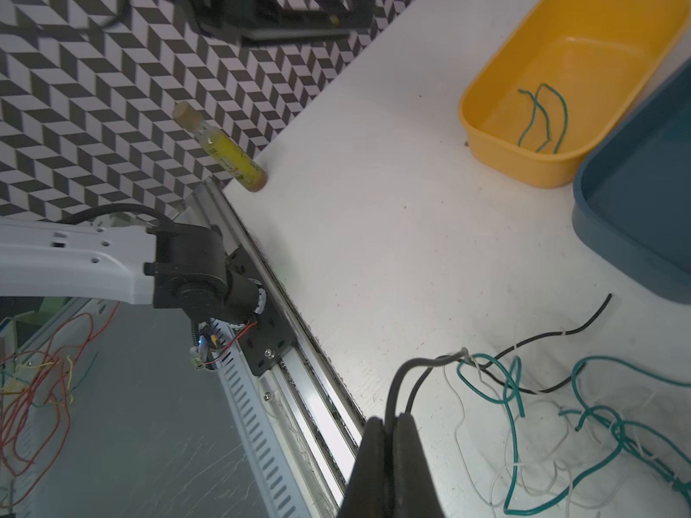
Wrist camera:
[request] Determine whether pixel (569, 137) is located at a distance greater than 0.14 m from the camera. True or false?
[reply] true
[request] Determine whether pixel (439, 452) is located at a distance greater than 0.2 m from the camera. True or false?
[reply] true
[request] Determine whether pixel (620, 152) is located at a distance greater than 0.7 m from the camera. True or false?
[reply] false
